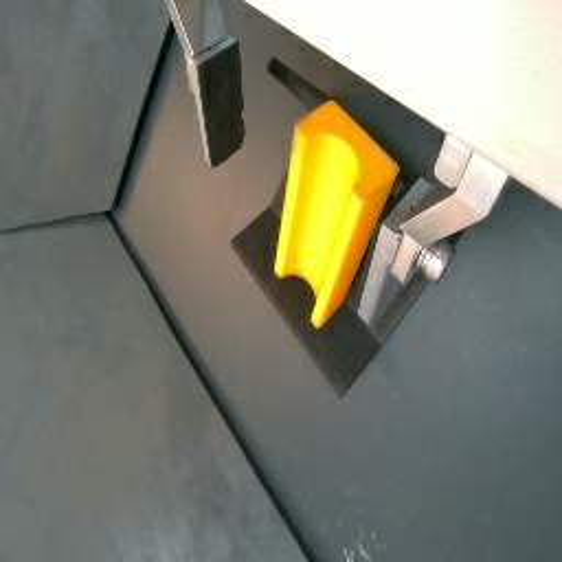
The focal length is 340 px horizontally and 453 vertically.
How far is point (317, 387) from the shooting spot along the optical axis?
0.278m

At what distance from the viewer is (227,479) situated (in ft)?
1.003

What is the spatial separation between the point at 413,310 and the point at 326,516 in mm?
152

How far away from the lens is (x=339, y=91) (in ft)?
0.809

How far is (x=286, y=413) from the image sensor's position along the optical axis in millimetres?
296

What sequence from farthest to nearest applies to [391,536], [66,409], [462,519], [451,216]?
[66,409]
[391,536]
[462,519]
[451,216]

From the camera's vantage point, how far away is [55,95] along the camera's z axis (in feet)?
1.116

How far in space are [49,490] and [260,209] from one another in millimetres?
268

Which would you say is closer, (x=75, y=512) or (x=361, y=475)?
(x=361, y=475)

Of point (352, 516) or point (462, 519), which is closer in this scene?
point (462, 519)

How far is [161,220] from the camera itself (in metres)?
0.362

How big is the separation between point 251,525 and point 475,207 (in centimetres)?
27.8

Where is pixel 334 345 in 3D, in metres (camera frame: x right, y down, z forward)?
(0.041, 0.034, 0.237)

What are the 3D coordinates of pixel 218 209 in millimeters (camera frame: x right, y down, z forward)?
(-52, -50, 318)

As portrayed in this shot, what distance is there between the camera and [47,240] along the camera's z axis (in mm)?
396

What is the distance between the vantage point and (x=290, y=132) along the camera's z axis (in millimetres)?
270

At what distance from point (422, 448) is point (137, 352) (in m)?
0.269

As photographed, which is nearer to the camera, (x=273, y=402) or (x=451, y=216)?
(x=451, y=216)

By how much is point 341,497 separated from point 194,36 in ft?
0.860

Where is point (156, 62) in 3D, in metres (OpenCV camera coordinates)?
(-0.115, -0.160, 0.331)

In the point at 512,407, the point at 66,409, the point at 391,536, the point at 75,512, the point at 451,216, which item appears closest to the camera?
the point at 451,216

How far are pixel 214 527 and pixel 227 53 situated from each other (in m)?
0.279

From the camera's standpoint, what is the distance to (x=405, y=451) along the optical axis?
243mm
